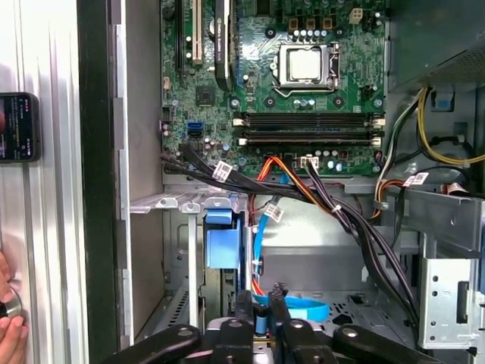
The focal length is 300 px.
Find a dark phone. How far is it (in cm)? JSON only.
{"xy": [19, 127], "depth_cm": 34.2}
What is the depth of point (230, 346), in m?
0.10
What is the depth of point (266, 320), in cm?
13.7
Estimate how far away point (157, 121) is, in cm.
32.2
